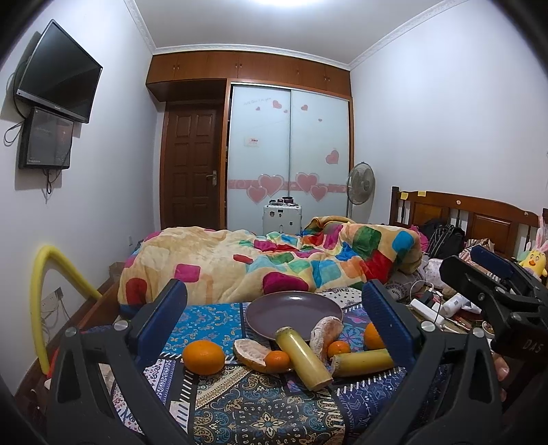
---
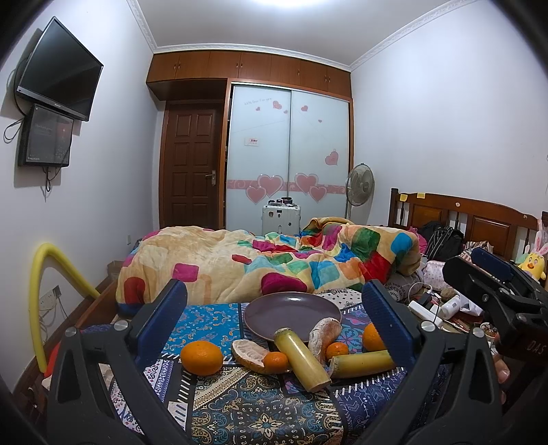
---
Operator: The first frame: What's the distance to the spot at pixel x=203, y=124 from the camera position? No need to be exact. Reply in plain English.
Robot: Around 8 ft.
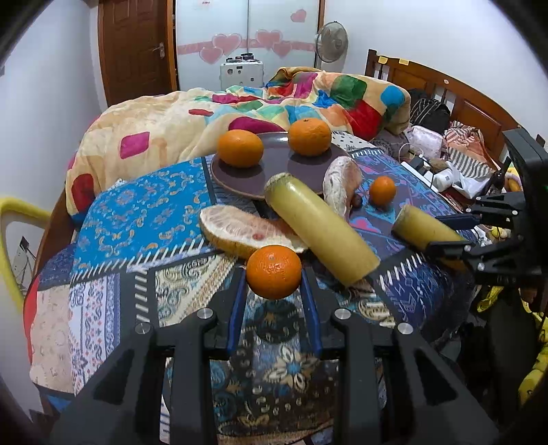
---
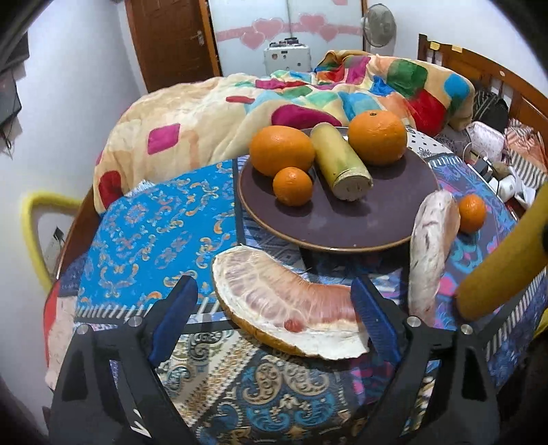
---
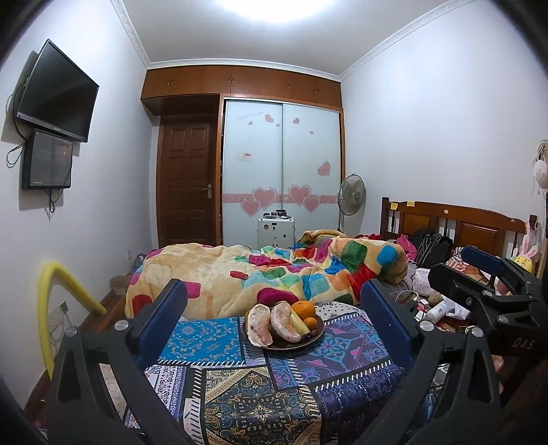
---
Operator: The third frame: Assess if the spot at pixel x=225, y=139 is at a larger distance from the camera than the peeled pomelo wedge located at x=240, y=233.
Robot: Yes
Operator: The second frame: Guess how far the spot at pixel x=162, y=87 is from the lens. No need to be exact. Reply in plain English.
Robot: 6 ft.
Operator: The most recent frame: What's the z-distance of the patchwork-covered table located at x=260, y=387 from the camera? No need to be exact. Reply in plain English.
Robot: Close to 1 ft.
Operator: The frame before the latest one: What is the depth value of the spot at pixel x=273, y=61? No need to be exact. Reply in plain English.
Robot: I'd say 4 ft.
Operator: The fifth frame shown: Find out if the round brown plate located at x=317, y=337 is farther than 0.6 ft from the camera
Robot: Yes
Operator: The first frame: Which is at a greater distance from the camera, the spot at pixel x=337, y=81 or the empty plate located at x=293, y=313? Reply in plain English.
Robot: The spot at pixel x=337, y=81.
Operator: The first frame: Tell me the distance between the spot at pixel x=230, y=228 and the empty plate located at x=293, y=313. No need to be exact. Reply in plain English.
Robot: It's about 6 ft.
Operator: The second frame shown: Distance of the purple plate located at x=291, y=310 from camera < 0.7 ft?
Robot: No
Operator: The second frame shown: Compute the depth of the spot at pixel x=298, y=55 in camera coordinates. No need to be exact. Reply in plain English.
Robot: It's about 7 ft away.
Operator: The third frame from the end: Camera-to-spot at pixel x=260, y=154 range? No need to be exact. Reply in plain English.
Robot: Roughly 1 ft.
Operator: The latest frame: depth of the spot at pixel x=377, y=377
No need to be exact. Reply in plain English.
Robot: 1 ft.
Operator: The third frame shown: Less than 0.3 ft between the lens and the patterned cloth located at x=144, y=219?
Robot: No
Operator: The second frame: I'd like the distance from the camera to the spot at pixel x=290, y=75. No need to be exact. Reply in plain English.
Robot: It's about 7 ft away.
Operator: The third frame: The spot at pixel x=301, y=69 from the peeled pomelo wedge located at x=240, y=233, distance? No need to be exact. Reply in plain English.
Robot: I'd say 4 ft.
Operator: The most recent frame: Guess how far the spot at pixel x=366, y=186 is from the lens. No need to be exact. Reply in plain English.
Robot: Its depth is about 7 ft.
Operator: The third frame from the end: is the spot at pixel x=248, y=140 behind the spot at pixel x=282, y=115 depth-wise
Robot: No
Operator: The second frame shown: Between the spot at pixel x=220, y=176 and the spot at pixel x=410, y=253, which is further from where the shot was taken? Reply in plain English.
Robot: Farther: the spot at pixel x=220, y=176
